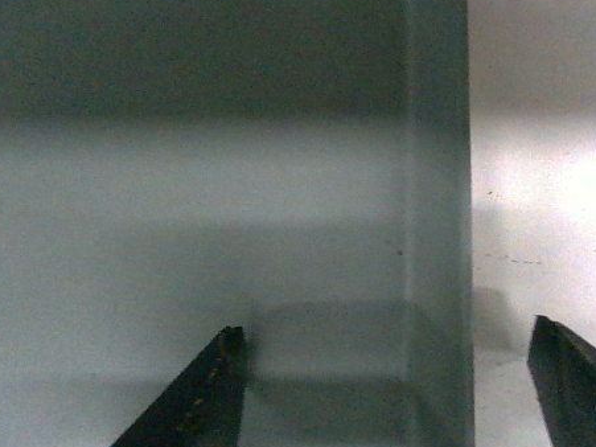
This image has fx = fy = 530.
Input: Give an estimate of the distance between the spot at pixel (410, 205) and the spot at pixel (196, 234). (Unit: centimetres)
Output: 4
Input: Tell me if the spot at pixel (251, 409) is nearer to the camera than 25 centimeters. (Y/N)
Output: Y
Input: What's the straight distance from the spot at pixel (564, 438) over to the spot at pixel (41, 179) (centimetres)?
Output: 11
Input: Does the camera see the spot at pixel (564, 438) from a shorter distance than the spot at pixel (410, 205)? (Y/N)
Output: Y
